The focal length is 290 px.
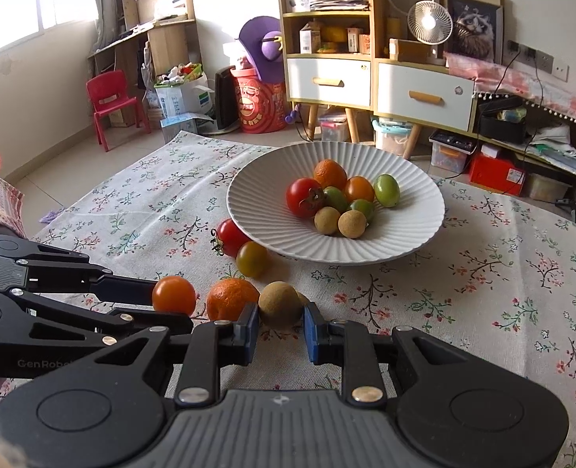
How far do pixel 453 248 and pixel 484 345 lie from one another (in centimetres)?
10.6

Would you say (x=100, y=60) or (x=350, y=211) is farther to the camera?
(x=100, y=60)

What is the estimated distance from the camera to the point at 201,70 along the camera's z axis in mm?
1461

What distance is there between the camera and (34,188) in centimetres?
129.7

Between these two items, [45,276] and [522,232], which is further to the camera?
[522,232]

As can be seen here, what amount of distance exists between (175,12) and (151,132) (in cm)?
83.9

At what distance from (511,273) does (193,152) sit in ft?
1.569

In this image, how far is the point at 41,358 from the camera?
7.3 centimetres

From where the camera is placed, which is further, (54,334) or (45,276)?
(45,276)

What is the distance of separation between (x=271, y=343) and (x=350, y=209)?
143mm

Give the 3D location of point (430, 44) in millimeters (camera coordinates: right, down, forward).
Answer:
(534, -709, 834)

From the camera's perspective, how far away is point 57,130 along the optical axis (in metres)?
1.668

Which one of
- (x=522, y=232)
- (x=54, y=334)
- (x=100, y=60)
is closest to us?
(x=54, y=334)

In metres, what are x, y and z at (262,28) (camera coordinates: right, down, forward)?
(-0.106, -0.920, 1.078)

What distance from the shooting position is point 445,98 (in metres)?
0.834

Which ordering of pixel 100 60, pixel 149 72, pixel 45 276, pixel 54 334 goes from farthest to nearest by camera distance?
1. pixel 100 60
2. pixel 149 72
3. pixel 45 276
4. pixel 54 334

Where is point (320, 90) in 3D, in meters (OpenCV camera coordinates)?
(0.134, -0.575, 1.076)

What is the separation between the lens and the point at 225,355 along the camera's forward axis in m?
0.094

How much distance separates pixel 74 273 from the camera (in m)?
0.146

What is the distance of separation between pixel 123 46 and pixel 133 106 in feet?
1.563

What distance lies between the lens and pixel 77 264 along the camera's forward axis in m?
0.151

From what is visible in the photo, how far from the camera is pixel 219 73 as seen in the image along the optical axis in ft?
3.999

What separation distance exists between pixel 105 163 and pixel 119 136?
19.62 inches
